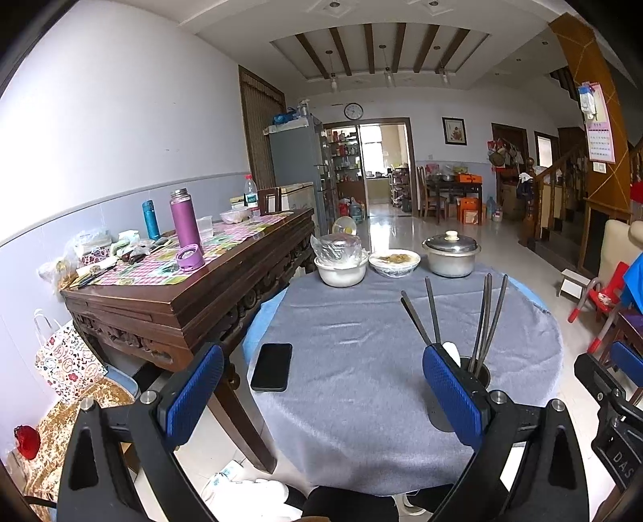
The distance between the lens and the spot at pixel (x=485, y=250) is 2.54 m.
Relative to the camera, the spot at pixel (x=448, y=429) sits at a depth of 0.29 m.
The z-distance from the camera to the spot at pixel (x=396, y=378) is 0.42 m.
